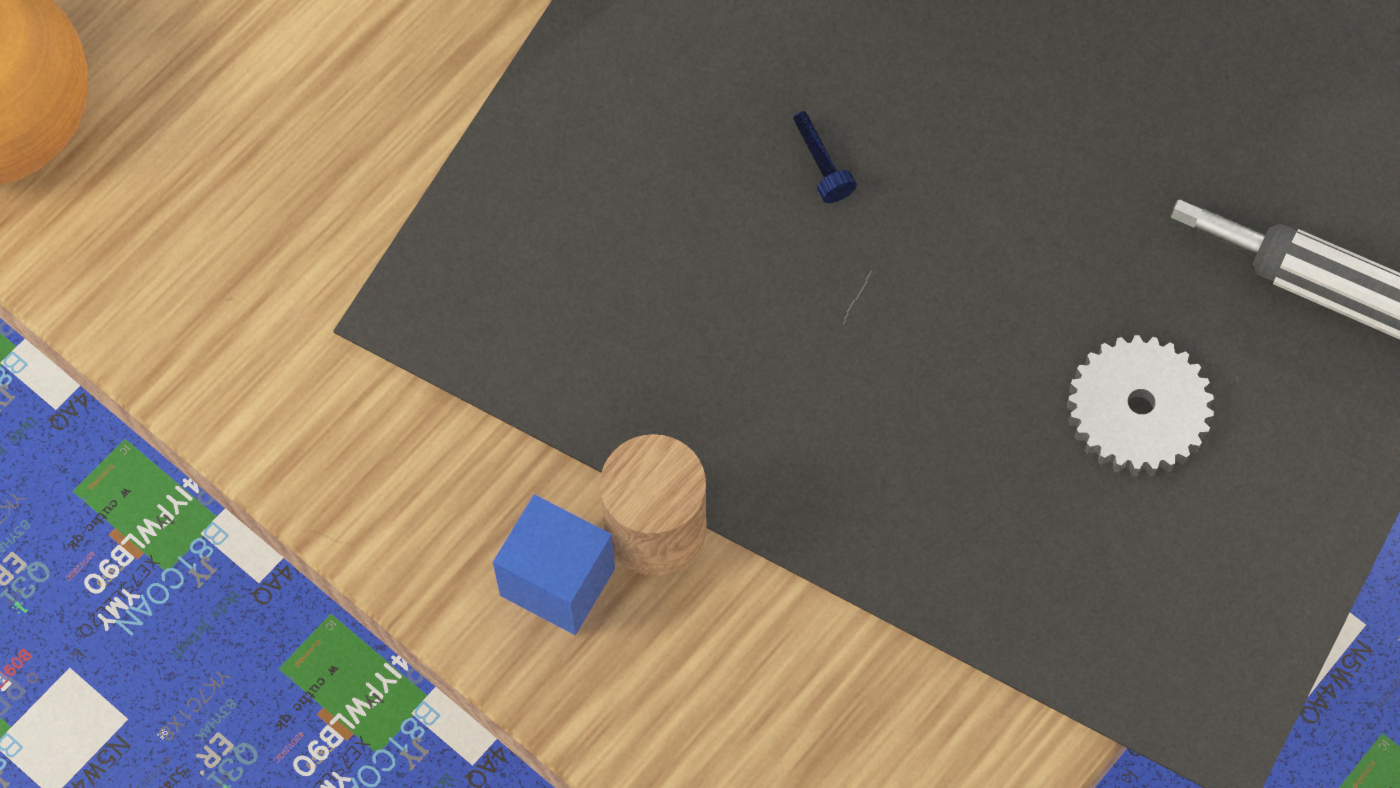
- depth of the point at (798, 209): 111 cm.
- depth of the cylinder at (654, 504): 102 cm.
- depth of the point at (1122, 384): 108 cm.
- spatial distance the gear at (1129, 429) to the bolt at (833, 178): 15 cm.
